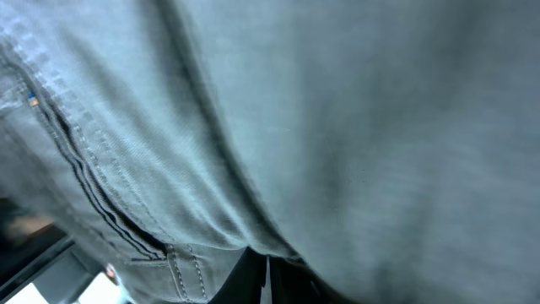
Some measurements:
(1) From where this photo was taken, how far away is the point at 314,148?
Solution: 7.3 centimeters.
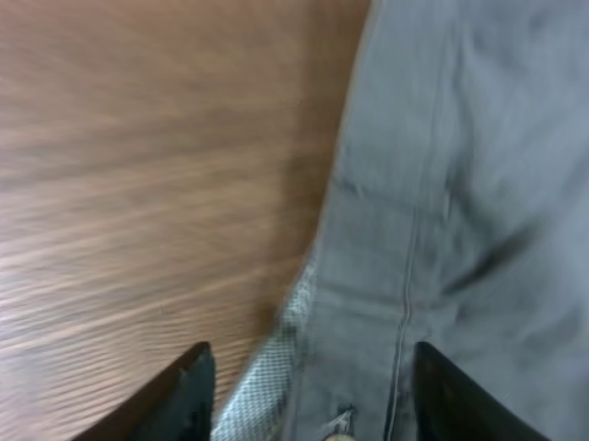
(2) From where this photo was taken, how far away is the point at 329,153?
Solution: 14.9 centimeters.
